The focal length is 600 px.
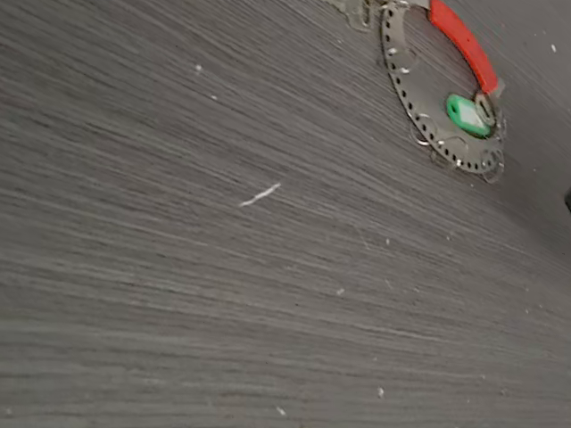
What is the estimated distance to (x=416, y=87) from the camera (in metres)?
0.357

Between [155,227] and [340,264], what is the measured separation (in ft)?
0.309

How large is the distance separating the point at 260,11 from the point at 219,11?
23 mm

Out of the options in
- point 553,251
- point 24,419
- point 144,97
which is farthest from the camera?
point 553,251

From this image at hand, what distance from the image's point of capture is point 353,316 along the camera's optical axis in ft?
0.999

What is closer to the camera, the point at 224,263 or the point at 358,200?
the point at 224,263

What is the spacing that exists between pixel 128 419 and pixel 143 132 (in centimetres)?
9.5

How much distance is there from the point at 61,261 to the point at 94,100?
54 millimetres

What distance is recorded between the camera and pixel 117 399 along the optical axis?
0.232 metres

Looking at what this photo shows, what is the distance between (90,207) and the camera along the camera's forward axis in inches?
9.17

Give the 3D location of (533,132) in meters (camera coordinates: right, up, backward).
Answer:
(0.201, 0.061, -0.452)

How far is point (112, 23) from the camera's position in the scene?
0.801ft

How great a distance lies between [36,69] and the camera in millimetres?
226

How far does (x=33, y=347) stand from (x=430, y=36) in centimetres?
27.2

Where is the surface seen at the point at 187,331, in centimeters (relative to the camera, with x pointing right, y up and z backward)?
(-3.3, -4.0, -25.0)

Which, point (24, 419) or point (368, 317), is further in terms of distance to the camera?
point (368, 317)

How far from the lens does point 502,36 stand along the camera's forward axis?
0.439m

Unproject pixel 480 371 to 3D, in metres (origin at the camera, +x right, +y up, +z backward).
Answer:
(0.122, -0.092, -0.364)

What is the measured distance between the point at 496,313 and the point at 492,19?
0.690ft

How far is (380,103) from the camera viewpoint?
0.334m

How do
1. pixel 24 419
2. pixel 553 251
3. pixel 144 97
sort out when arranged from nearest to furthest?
pixel 24 419 < pixel 144 97 < pixel 553 251

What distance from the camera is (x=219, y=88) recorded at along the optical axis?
27.0cm

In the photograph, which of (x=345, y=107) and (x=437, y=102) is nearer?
(x=345, y=107)
